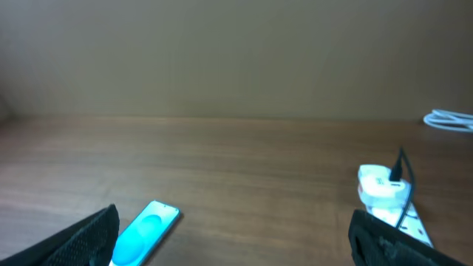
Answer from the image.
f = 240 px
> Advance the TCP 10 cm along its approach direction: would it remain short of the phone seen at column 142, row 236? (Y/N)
Y
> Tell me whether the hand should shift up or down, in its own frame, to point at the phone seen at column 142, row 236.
In gripper coordinates, pointing straight at the phone seen at column 142, row 236 requires the gripper to move down.
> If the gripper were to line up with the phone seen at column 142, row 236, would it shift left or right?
To line up with the phone seen at column 142, row 236, the gripper must shift left.
